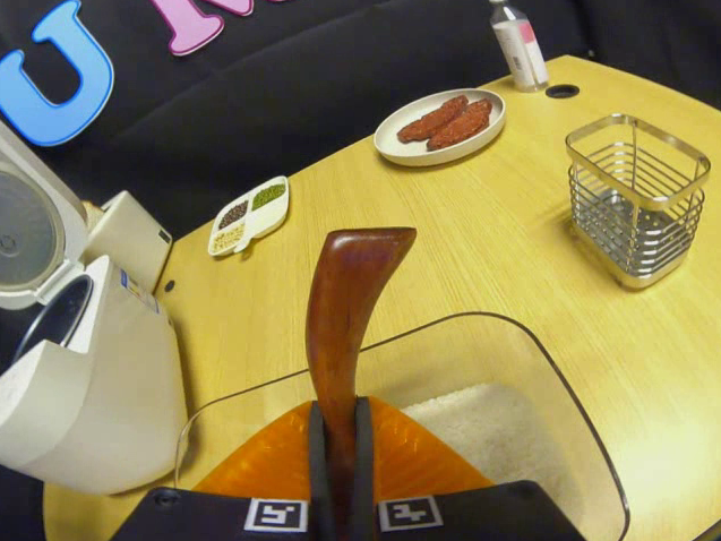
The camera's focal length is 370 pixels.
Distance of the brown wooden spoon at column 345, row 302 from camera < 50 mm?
nope
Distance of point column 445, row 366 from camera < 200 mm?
nope
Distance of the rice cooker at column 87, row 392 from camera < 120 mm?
nope
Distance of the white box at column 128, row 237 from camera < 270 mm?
nope
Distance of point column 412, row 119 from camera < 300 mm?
nope
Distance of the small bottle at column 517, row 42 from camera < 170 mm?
nope
